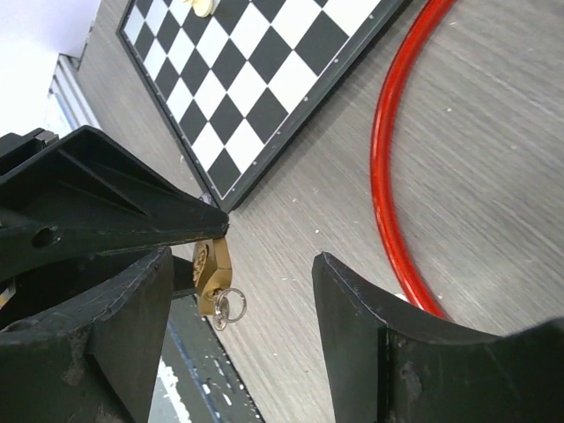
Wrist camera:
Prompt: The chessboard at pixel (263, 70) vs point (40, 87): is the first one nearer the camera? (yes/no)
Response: yes

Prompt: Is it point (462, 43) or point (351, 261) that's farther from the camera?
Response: point (351, 261)

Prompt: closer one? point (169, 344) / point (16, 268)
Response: point (16, 268)

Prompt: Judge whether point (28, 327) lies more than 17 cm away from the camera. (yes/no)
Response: no

